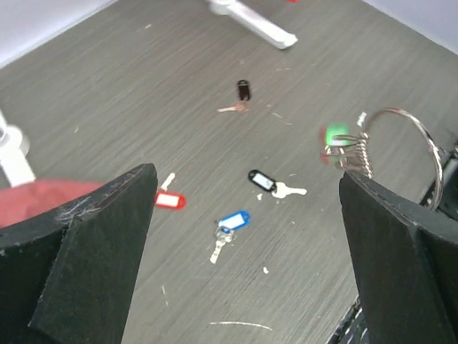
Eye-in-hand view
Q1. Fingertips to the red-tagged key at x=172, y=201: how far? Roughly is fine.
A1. 395 millimeters

